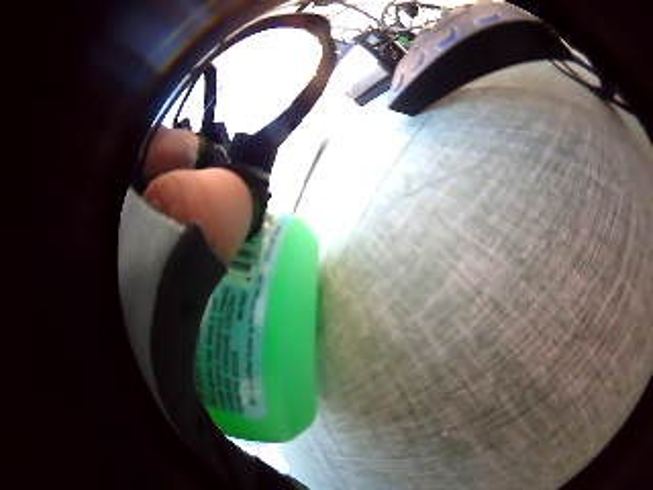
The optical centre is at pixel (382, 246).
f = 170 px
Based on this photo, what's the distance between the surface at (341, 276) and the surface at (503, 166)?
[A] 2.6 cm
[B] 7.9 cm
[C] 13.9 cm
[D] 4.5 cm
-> [B]
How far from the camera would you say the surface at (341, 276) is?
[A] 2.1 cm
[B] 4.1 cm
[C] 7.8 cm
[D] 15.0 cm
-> [C]
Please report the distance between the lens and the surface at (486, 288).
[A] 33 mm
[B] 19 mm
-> [A]
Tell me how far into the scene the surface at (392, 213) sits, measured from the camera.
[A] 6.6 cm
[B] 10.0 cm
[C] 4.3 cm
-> [A]
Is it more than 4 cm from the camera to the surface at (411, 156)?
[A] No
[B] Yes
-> [B]
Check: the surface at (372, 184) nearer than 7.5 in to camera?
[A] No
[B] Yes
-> [B]
